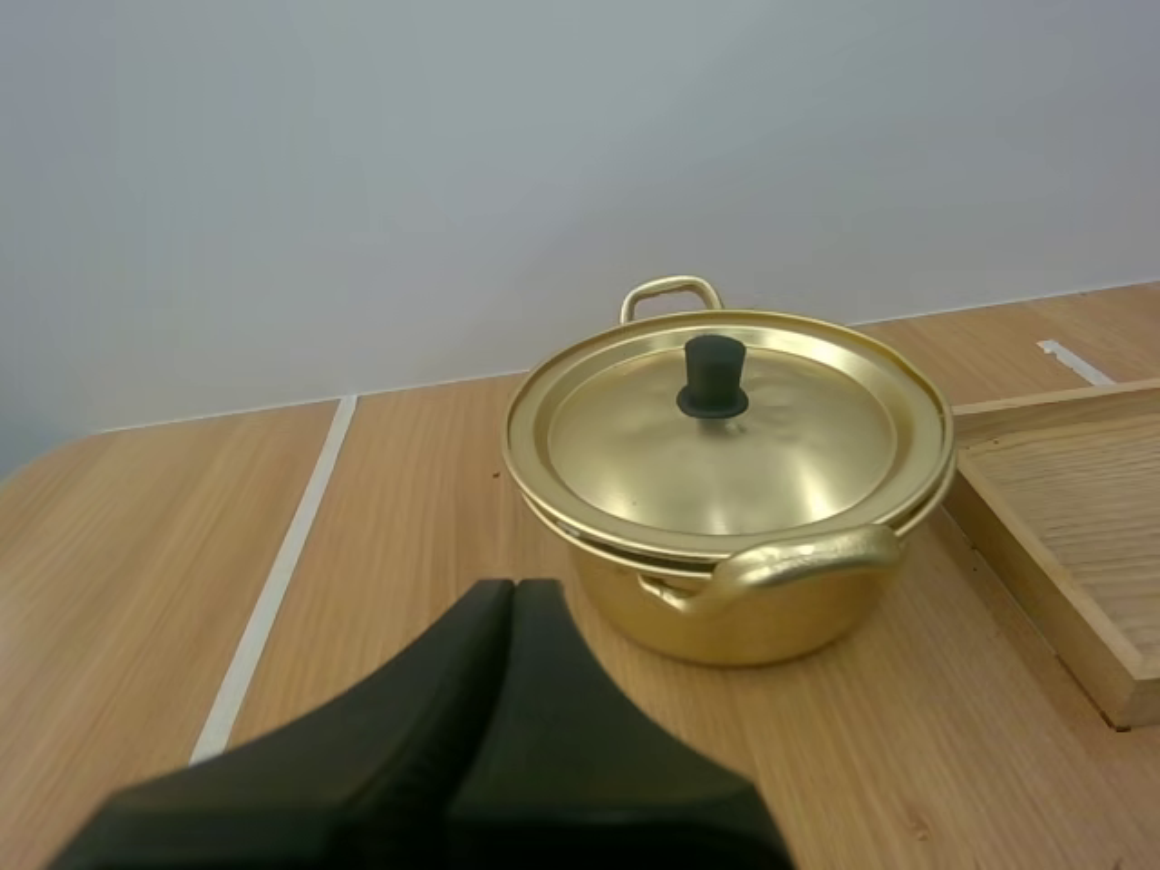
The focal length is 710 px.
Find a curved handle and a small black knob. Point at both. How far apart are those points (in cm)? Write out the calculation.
Curved handle: pixel (867, 548), depth ≈ 18.4 cm
Small black knob: pixel (715, 357), depth ≈ 25.8 cm
Gap in the image plane ≈ 6.4 cm
Depth gap = 25.8 - 18.4 = 7.4 cm
Straight-line distance = √(gap in the image plane² + depth gap²) = √(6.4² + 7.4²) = 9.8 cm
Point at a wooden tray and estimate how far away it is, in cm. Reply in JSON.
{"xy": [1053, 497], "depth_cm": 30.7}
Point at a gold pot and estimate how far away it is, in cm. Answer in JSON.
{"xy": [734, 466], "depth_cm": 24.6}
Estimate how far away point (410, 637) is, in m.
0.295
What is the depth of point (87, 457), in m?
0.463
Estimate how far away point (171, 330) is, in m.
0.455
